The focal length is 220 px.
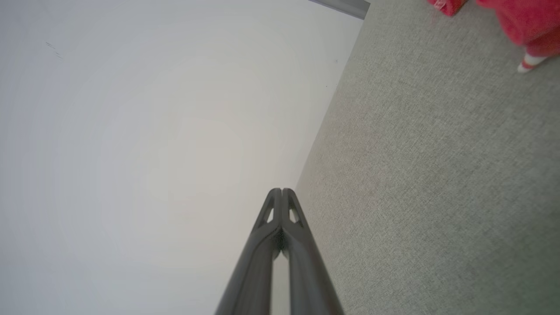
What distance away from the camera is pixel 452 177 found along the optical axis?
138 millimetres

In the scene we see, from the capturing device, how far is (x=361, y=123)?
246 millimetres

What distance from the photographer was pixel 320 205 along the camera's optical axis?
30.8 cm

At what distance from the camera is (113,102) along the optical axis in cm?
46.2

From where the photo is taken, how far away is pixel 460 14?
5.86 inches

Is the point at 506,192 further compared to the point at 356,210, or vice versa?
the point at 356,210

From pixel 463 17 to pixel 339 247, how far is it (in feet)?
0.762

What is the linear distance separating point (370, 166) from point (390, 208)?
0.048 metres

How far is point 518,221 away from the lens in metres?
0.102

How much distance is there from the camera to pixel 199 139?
1.718 feet

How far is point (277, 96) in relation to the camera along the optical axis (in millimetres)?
516

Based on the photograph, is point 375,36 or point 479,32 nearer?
point 479,32

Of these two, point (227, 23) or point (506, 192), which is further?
point (227, 23)

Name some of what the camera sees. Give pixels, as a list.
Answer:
- jersey [523, 19]

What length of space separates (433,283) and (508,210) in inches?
2.64

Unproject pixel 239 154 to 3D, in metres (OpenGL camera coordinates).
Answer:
(-0.104, 0.008, -0.554)

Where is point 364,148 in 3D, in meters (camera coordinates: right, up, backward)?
(0.091, 0.009, -0.231)

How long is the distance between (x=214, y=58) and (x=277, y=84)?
149mm
